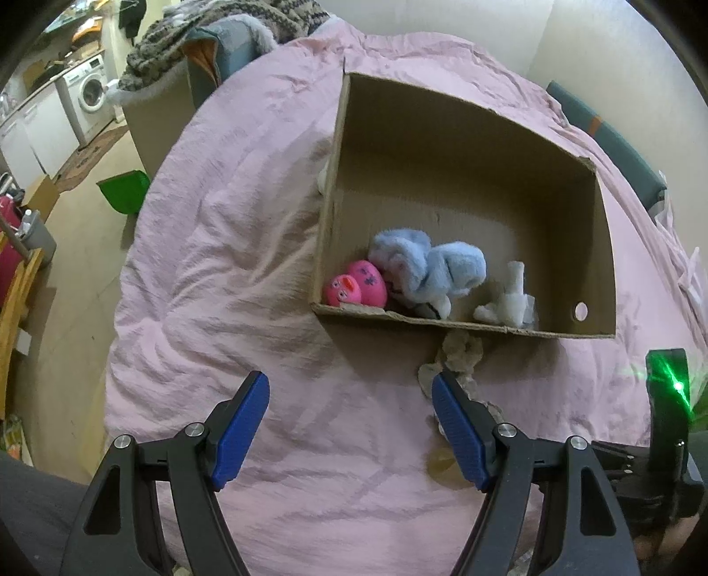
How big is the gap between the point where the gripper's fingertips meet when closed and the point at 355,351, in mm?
80

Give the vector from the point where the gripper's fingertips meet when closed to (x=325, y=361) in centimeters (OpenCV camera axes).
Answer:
(-1.9, 1.1, 7.2)

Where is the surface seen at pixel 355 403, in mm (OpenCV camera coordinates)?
(4, 76, 193)

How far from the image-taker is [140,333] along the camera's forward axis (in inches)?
8.04

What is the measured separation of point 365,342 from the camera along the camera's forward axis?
21.5 cm

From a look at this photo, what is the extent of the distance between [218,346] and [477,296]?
0.776 ft

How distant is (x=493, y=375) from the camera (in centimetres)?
21.4

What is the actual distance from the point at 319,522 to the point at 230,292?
19.6cm

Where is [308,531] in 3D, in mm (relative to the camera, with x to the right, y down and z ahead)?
(-29, 158, 136)

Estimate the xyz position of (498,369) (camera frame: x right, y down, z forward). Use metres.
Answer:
(0.135, 0.063, 0.218)

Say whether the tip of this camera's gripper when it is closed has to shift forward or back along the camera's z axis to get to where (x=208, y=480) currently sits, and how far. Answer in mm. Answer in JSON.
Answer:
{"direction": "back", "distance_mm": 75}

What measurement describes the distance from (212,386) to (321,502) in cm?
11.9

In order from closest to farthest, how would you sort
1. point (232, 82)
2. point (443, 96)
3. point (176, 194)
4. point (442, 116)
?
point (443, 96), point (442, 116), point (176, 194), point (232, 82)

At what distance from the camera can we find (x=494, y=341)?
9.06 inches

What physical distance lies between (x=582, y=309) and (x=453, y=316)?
6.22 inches

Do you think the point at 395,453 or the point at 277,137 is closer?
the point at 395,453

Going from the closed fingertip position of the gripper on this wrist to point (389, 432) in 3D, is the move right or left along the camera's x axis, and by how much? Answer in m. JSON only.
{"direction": "right", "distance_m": 0.030}

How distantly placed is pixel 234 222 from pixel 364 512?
11.16 inches

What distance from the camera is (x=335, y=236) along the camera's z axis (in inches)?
9.53

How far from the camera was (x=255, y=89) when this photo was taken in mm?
324

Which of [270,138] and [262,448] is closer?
[262,448]

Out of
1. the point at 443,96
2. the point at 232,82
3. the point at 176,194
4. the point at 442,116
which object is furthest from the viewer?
the point at 232,82

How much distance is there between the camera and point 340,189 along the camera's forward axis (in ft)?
0.816

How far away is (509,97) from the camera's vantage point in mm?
768

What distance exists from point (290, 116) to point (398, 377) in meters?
0.406

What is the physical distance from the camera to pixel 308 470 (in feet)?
0.546

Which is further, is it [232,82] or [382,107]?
[232,82]
